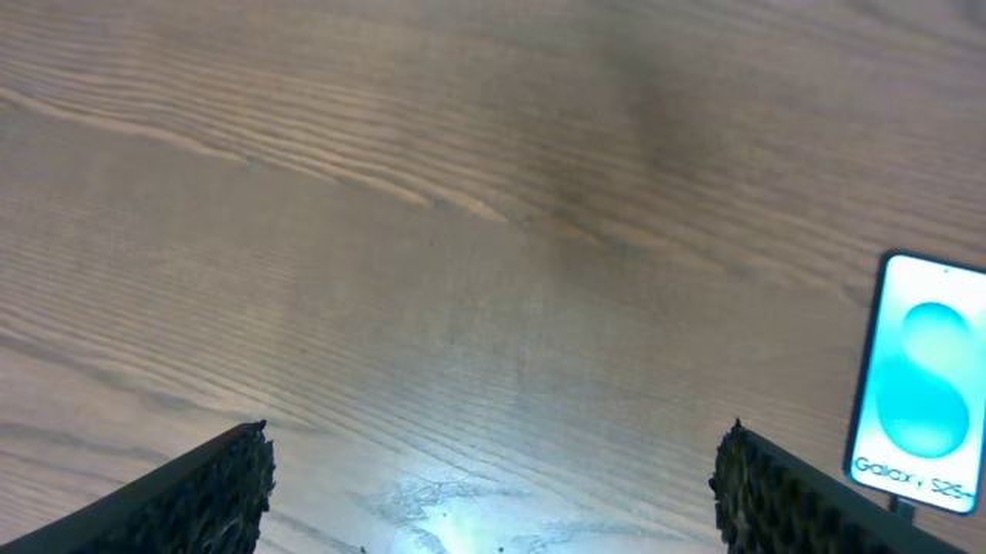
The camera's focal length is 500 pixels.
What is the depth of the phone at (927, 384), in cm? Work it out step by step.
Actual size ≈ 15.6 cm
Endpoints: (907, 497), (949, 264)
Apparent size = sqrt((949 - 907)^2 + (497 - 264)^2) = 237 px
Depth = focal length * actual size / apparent size = 500 * 15.6 / 237 = 32.9 cm
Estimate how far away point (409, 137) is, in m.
0.39
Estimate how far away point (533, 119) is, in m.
0.39
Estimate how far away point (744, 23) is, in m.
0.39
